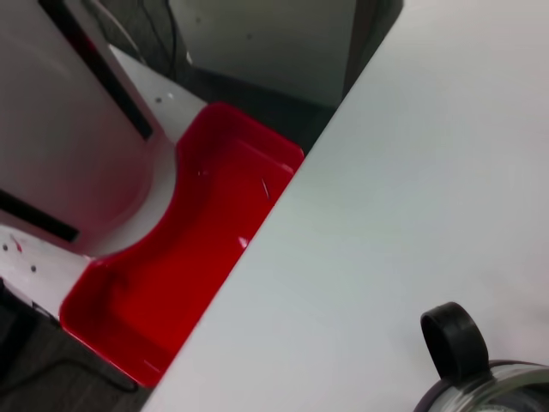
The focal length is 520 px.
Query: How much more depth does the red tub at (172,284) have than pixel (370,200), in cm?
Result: about 49.0 cm
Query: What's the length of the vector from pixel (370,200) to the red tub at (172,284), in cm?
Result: about 53.9 cm
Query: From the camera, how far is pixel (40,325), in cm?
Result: about 117.1 cm
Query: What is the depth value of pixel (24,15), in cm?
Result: about 37.6 cm
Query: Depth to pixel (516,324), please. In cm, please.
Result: about 22.6 cm
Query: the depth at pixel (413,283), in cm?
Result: about 23.4 cm
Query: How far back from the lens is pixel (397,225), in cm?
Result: about 24.1 cm
